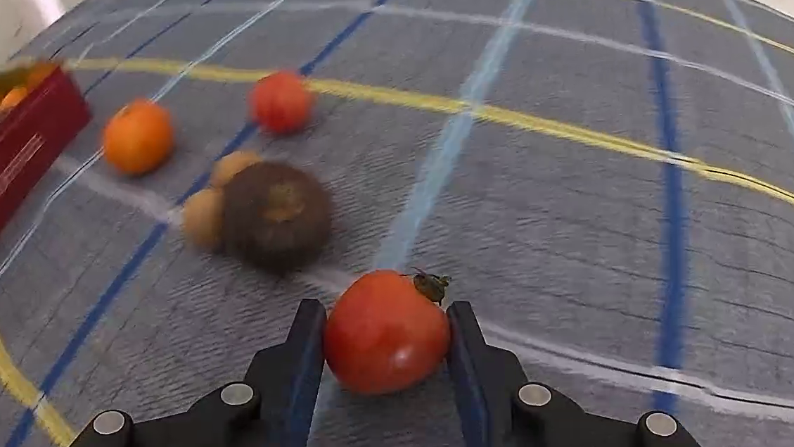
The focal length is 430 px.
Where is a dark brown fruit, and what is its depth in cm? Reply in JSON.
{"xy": [277, 209], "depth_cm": 14.5}
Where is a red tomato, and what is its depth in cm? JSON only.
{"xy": [387, 336], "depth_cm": 9.8}
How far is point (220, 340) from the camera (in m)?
0.14
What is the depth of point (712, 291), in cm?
12.4
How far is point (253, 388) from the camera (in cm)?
7.7
